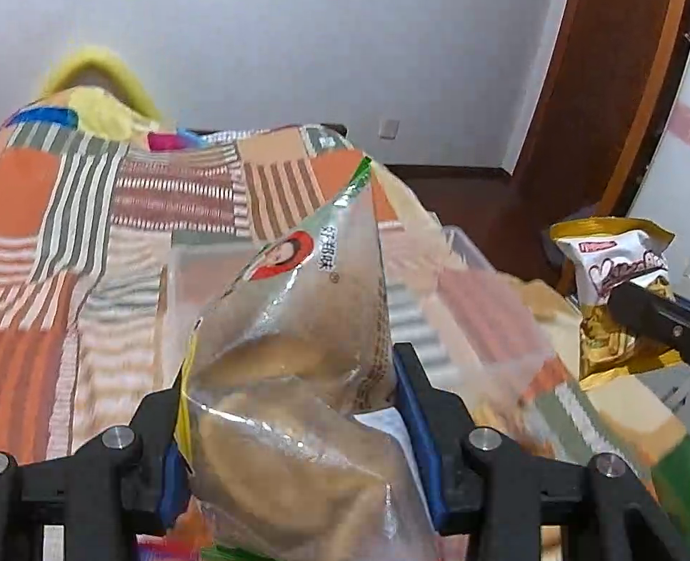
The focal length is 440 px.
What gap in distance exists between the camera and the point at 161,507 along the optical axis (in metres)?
0.065

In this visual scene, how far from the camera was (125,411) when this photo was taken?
0.267 m

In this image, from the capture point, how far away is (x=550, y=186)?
2054 mm

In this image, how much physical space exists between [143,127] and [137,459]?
0.824 m

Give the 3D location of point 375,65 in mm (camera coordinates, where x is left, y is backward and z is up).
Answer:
(-138, -1637, 869)

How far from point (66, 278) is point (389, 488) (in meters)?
0.460

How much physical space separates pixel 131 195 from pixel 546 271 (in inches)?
63.75

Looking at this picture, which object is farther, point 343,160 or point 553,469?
point 343,160

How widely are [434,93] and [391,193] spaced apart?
1.401m

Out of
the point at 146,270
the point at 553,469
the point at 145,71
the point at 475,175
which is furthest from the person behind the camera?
the point at 475,175

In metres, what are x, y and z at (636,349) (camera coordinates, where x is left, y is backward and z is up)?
(-0.131, -0.164, -0.033)

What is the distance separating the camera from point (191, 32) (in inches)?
49.24

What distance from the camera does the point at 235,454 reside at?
0.270 ft

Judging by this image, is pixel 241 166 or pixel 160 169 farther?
pixel 241 166

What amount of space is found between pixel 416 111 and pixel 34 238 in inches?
68.50

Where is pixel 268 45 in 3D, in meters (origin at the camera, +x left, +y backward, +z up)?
(0.263, -1.404, 0.844)

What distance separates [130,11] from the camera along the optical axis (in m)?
1.106

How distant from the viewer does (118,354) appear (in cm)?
30.8

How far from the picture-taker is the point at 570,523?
2.77 inches

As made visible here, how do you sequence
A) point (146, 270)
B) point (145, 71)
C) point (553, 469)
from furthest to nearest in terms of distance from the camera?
1. point (145, 71)
2. point (146, 270)
3. point (553, 469)

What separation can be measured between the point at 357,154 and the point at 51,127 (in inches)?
21.15

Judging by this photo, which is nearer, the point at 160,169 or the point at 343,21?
the point at 160,169

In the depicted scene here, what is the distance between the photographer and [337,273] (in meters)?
0.099
